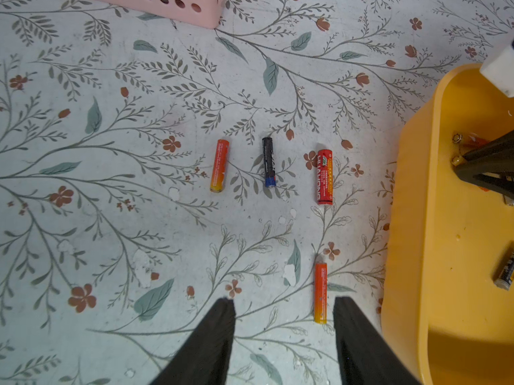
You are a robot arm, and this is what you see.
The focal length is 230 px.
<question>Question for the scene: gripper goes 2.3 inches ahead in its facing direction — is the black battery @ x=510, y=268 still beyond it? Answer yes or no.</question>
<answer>yes</answer>
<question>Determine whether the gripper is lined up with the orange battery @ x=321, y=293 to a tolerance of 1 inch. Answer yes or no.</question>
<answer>no</answer>
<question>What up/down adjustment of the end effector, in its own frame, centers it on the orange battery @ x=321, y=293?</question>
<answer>down: 2.7 inches</answer>
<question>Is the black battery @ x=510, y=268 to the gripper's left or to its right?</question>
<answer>right</answer>
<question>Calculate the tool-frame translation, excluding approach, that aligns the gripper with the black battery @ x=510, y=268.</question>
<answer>right: 7.8 inches; down: 2.7 inches</answer>
